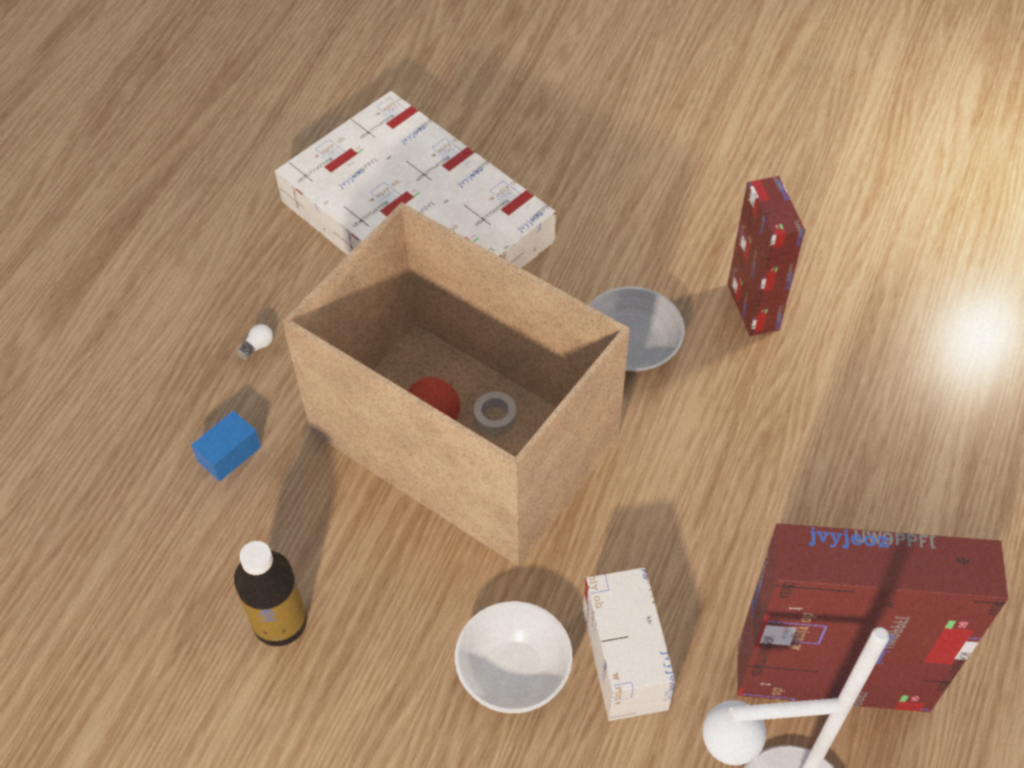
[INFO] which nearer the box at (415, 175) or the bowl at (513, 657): the bowl
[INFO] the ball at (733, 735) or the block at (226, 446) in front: the ball
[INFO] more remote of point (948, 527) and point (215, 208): point (215, 208)
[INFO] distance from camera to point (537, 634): 4.7 feet
